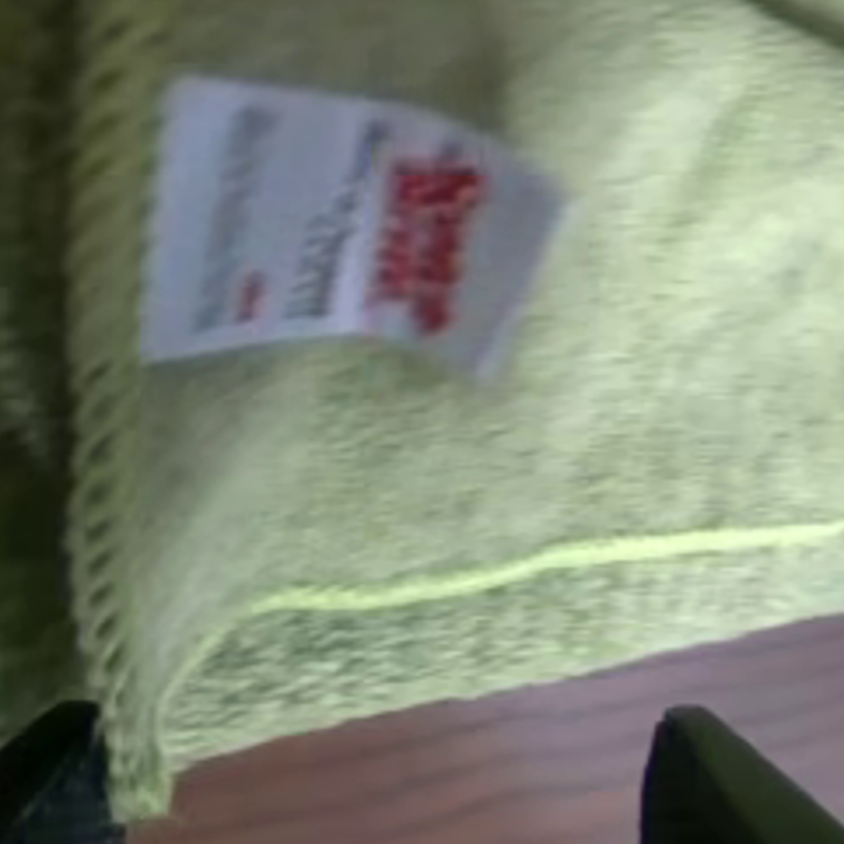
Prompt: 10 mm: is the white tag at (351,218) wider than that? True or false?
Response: true

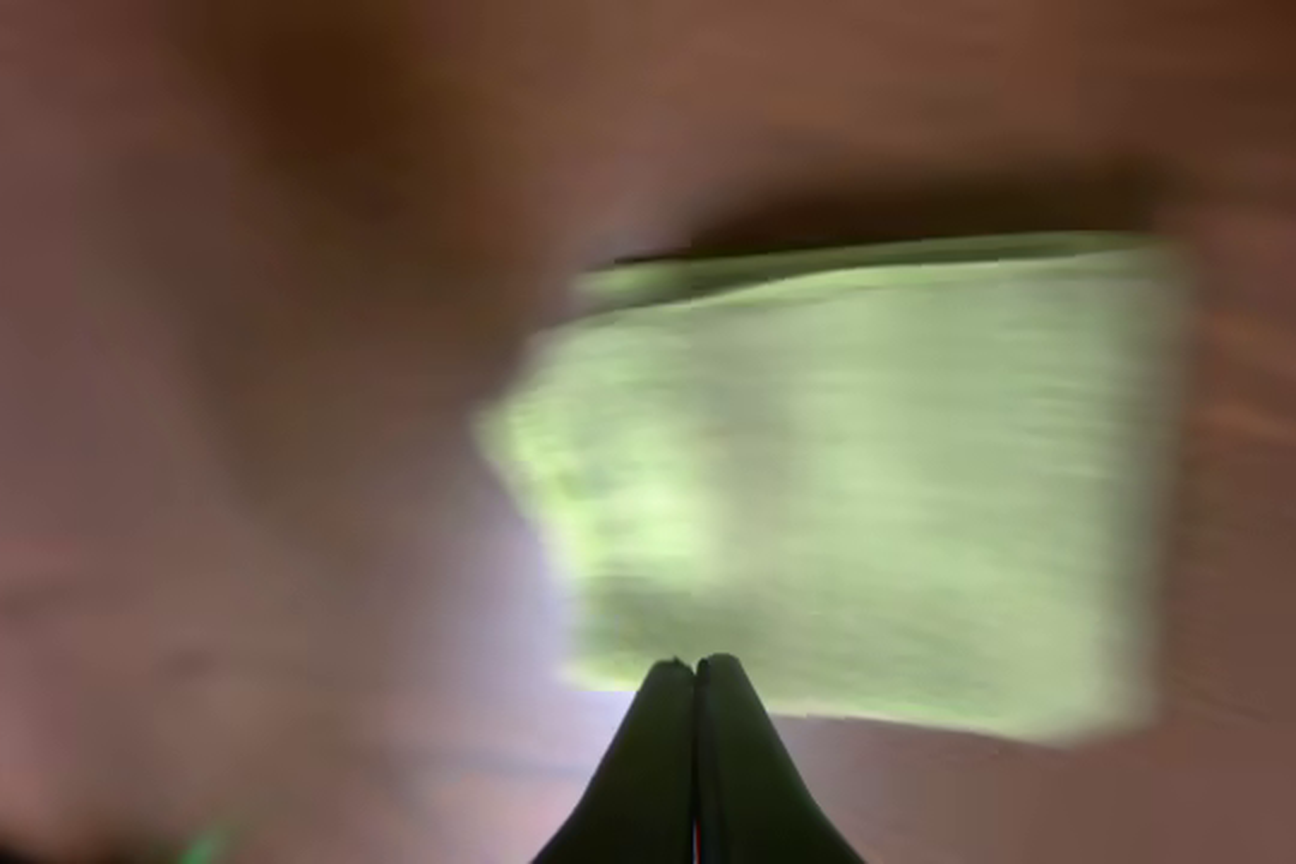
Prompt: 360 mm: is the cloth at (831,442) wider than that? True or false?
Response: false

